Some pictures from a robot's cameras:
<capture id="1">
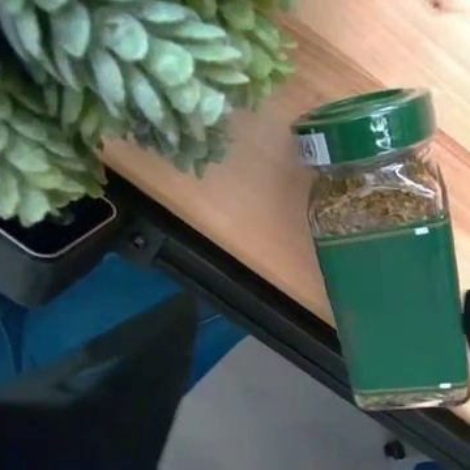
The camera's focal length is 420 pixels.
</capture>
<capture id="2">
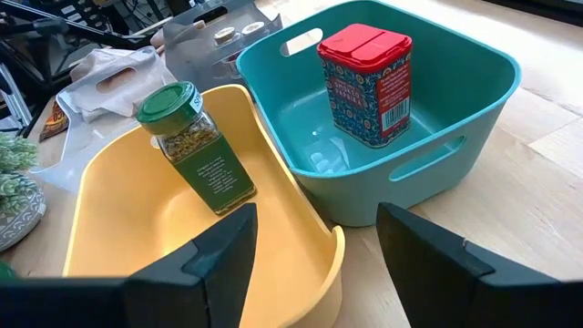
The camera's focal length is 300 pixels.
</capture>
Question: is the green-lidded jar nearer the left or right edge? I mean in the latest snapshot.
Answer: Left.

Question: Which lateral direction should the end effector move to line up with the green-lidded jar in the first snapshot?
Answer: Right.

